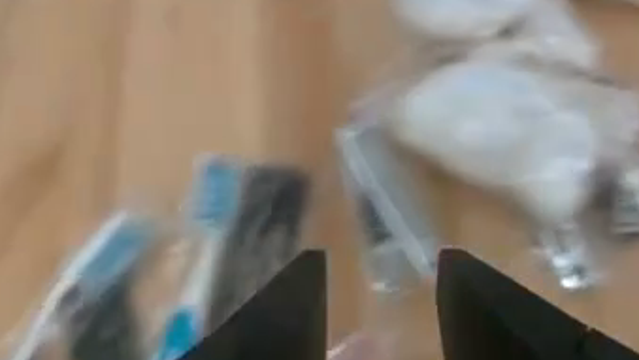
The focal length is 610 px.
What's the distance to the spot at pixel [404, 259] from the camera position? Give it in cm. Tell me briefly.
25.3 centimetres from the camera.
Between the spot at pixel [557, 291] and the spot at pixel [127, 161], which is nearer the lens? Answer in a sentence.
The nearer one is the spot at pixel [557, 291].
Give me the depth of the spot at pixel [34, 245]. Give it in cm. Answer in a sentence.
It's roughly 27.7 centimetres from the lens.
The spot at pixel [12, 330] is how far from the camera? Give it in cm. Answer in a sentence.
That's 26.2 centimetres.
